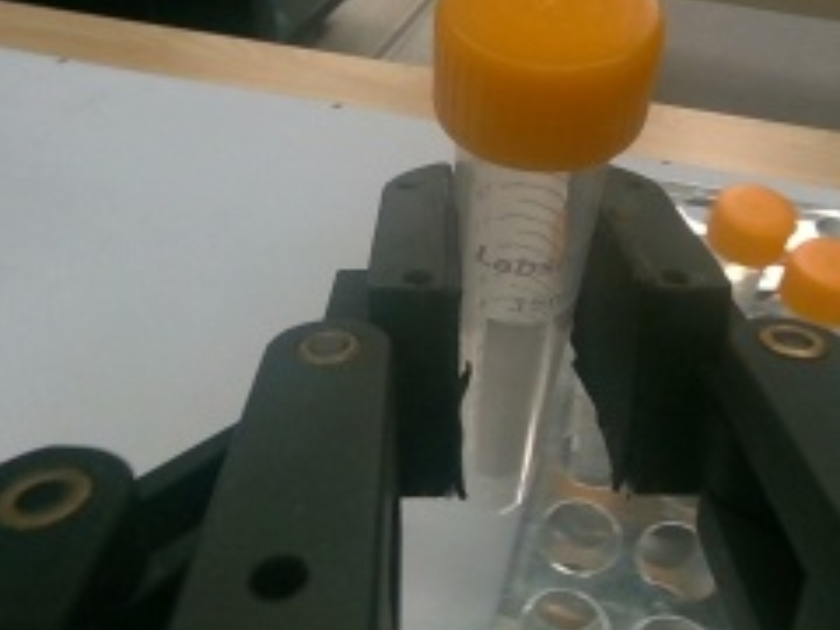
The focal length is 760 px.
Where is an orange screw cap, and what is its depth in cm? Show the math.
Location: (754, 215)
Opposite edges: (712, 206), (784, 242)
Apparent size = sqrt((784 - 712)^2 + (242 - 206)^2) = 80 px
Physical size: about 1.9 cm
Distance from the camera = focal length * physical size / apparent size = 760 * 1.9 / 80 = 18.1 cm
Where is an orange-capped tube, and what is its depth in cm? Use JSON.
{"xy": [547, 12], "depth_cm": 6.0}
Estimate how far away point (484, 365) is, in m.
0.098
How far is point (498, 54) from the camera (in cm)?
5.7
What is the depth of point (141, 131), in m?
0.447
